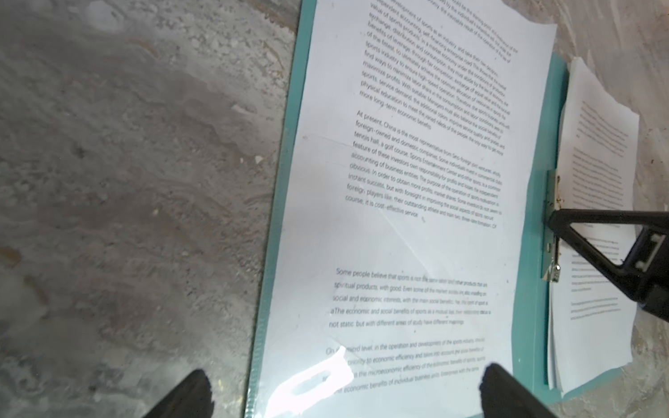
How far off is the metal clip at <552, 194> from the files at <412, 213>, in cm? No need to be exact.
18 centimeters
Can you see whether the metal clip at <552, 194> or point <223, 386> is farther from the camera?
The metal clip at <552, 194>
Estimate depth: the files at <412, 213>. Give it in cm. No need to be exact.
19 centimeters
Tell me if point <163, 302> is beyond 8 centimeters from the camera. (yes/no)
Yes
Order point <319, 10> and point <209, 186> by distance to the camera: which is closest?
Point <209, 186>
